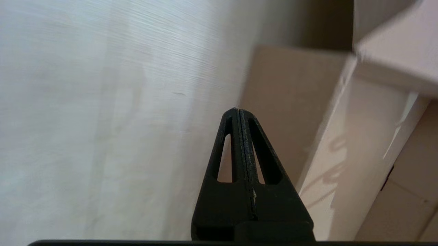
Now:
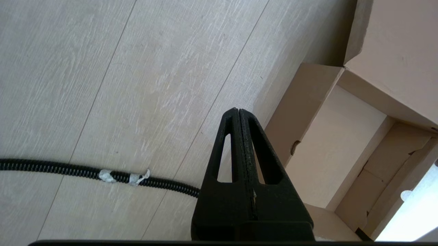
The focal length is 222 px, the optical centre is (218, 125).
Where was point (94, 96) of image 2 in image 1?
out of view
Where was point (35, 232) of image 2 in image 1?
out of view
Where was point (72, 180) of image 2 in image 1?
out of view
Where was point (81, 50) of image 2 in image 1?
out of view
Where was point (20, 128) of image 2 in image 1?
out of view
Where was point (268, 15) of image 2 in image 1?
out of view
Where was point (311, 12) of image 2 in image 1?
out of view
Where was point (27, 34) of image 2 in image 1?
out of view
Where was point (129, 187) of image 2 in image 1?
out of view
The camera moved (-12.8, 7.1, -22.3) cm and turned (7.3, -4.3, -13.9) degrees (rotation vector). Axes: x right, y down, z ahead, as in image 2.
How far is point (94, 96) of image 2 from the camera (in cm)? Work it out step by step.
Same point in image 1: out of view, so can't triangulate
Estimated depth ≈ 40.2 cm
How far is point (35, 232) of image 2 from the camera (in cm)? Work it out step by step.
Same point in image 1: out of view, so can't triangulate
Estimated depth ≈ 43.5 cm
